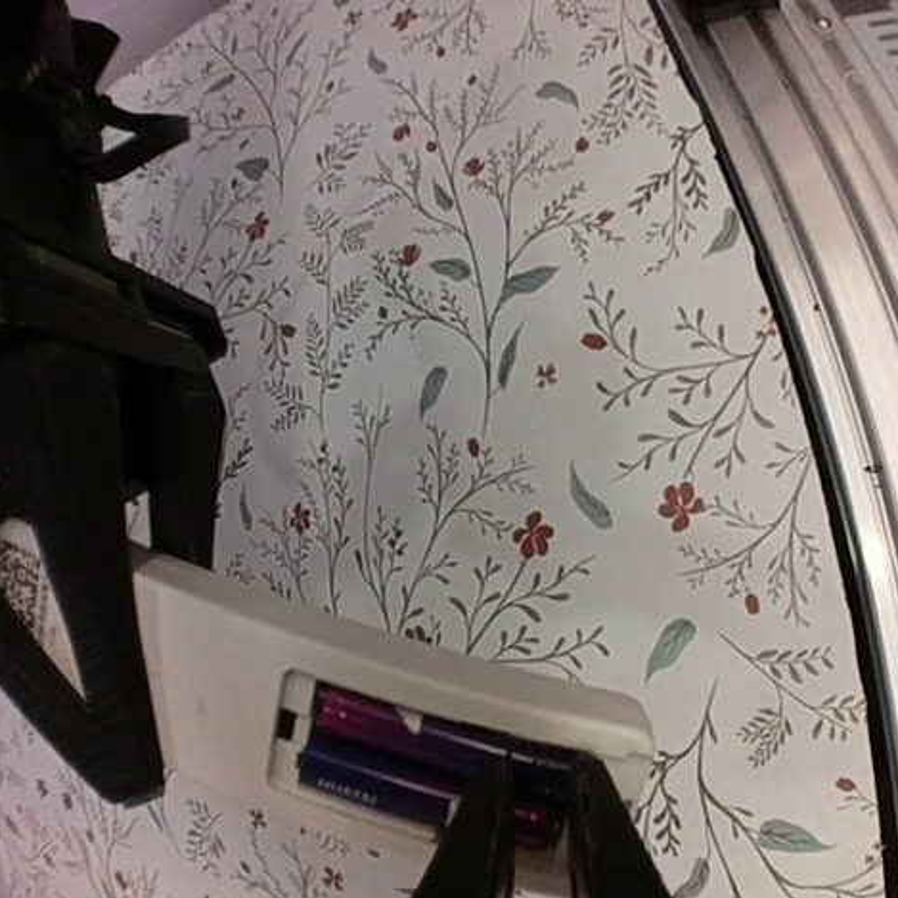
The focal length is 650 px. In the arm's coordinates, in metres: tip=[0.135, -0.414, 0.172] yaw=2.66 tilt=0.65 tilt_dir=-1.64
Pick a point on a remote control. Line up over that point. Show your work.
Remote control: pixel (414, 663)
Going straight down, the gripper lands at: (545, 785)
Error right in the picture ≈ -0.020 m
Error up in the picture ≈ 0.020 m
Picture right, in the arm's axes = (cos(yaw), sin(yaw)) = (cos(2.66), sin(2.66)) = (-0.886, 0.463)
Picture up, in the arm's axes = (-sin(yaw), cos(yaw)) = (-0.463, -0.886)
Move = error right × picture right + error up × picture up = -0.020 × (-0.886, 0.463) + 0.020 × (-0.463, -0.886) = (0.008, -0.027) m
Goal = tip + move = (0.135, -0.414) + (0.008, -0.027) = (0.143, -0.441) m
Length of the move = √(0.008² + (-0.027)²) = 0.028 m
Lined up before moving (within 0.02 m)? 0.028 ≥ 0.02, so no
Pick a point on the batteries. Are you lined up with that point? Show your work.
Batteries: pixel (393, 757)
Going straight down, the gripper lands at: (545, 785)
Error right in the picture ≈ -0.024 m
Error up in the picture ≈ 0.003 m
Picture right, in the arm's axes = (cos(yaw), sin(yaw)) = (cos(2.66), sin(2.66)) = (-0.886, 0.463)
Picture up, in the arm's axes = (-sin(yaw), cos(yaw)) = (-0.463, -0.886)
Move = error right × picture right + error up × picture up = -0.024 × (-0.886, 0.463) + 0.003 × (-0.463, -0.886) = (0.020, -0.014) m
Goal = tip + move = (0.135, -0.414) + (0.020, -0.014) = (0.155, -0.428) m
Length of the move = √(0.020² + (-0.014)²) = 0.024 m
Lined up (within 0.02 m)? 0.024 ≥ 0.02, so no
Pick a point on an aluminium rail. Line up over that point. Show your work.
Aluminium rail: pixel (893, 381)
Going straight down, the gripper lands at: (545, 785)
Error right in the picture ≈ 0.097 m
Error up in the picture ≈ 0.103 m
Picture right, in the arm's axes = (cos(yaw), sin(yaw)) = (cos(2.66), sin(2.66)) = (-0.886, 0.463)
Picture up, in the arm's axes = (-sin(yaw), cos(yaw)) = (-0.463, -0.886)
Move = error right × picture right + error up × picture up = 0.097 × (-0.886, 0.463) + 0.103 × (-0.463, -0.886) = (-0.134, -0.046) m
Goal = tip + move = (0.135, -0.414) + (-0.134, -0.046) = (0.001, -0.460) m
Length of the move = √((-0.134)² + (-0.046)²) = 0.142 m
Lined up before moving (within 0.02 m)? 0.142 ≥ 0.02, so no
